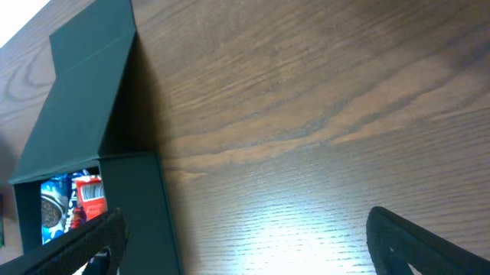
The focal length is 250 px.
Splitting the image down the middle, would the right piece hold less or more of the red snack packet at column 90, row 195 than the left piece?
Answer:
less
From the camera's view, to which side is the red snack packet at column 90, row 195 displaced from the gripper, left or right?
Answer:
left
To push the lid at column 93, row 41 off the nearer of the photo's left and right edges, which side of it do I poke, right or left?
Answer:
right
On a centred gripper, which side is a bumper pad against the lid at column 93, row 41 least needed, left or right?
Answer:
right
